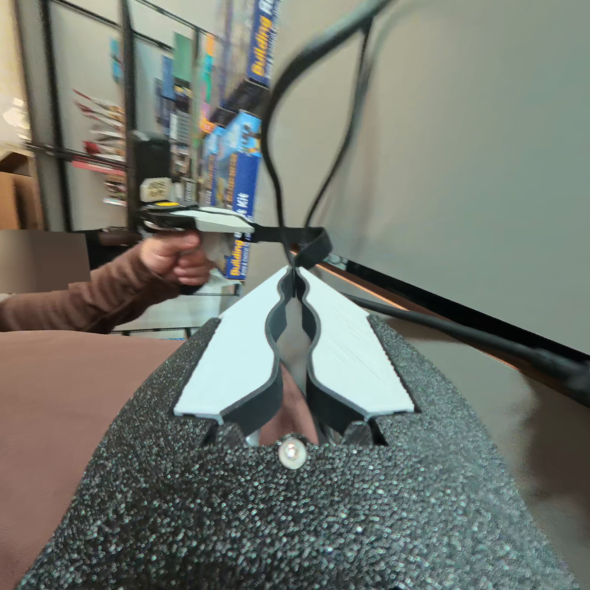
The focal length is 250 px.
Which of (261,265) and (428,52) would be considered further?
(261,265)

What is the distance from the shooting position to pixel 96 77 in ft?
7.47

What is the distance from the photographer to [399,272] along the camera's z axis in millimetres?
188

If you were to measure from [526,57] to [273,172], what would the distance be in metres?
0.15

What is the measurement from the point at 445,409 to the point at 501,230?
0.12 meters

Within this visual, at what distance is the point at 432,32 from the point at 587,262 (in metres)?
0.18

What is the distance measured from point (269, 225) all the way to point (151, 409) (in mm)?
386

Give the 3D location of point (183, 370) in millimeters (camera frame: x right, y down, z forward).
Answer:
(-33, 23, 75)

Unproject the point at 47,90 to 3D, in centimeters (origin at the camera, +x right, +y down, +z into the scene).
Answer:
(-210.3, -173.5, 210.0)

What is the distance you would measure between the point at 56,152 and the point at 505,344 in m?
3.04

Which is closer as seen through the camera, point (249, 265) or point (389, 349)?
point (389, 349)

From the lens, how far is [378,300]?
20.7 cm

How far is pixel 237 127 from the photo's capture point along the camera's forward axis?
1.561 ft

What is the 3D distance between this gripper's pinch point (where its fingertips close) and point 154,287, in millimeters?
302

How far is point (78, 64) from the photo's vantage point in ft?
7.24

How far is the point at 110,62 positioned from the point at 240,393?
11.577ft

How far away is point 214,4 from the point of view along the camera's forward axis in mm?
2323

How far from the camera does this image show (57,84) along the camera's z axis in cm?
219.4

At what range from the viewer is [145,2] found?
6.992 ft

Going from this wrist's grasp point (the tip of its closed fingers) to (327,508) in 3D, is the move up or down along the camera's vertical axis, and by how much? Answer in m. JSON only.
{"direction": "down", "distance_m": 0.052}

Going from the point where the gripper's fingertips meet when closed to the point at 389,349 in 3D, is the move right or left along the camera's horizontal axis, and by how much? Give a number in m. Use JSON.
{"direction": "right", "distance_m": 0.032}

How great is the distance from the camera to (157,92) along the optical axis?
2.44m

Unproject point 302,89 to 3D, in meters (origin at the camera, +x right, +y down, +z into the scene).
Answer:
(0.010, -0.266, 0.321)

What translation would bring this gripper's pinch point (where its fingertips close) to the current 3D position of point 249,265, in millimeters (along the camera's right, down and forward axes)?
(-94, -48, 363)

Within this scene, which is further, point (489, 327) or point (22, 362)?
point (22, 362)

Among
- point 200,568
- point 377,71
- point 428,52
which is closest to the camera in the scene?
point 200,568

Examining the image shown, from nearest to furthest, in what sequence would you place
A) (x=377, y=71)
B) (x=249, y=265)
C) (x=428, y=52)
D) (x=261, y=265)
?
(x=428, y=52) → (x=377, y=71) → (x=261, y=265) → (x=249, y=265)
